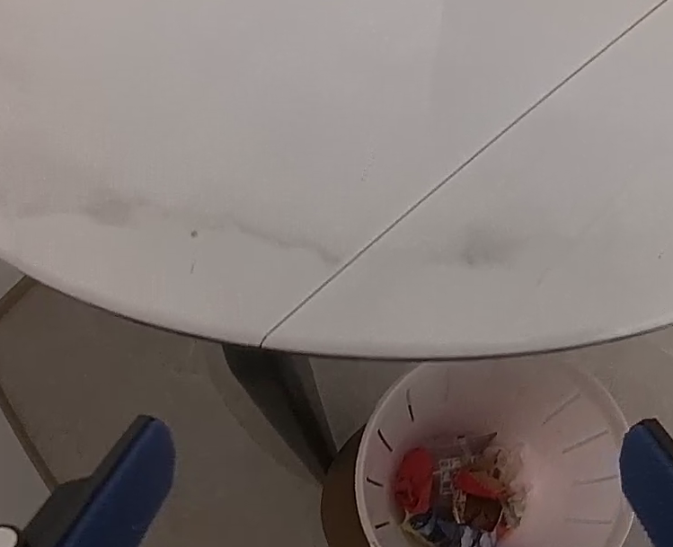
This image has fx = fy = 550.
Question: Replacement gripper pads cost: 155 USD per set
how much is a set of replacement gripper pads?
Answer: 155 USD per set

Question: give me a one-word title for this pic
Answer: Tabletop

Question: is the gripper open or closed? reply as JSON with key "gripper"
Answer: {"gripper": "open"}

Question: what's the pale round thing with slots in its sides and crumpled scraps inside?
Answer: It's a plastic waste basket with some trash in it.

Question: What is the depth value of the point at (190, 520)? Answer in m. Just the number.
Answer: 0.93

Question: For this image, determine the depth of the point at (642, 96). Answer in m. Just the number.
Answer: 0.33

Question: Tell me the distance from the viewpoint to the point at (282, 227). Answer in m. Just the number.
Answer: 0.30

Question: Need depth of the round white tabletop at pixel (317, 98) from the camera. Answer in m. Just the number.
Answer: 0.34

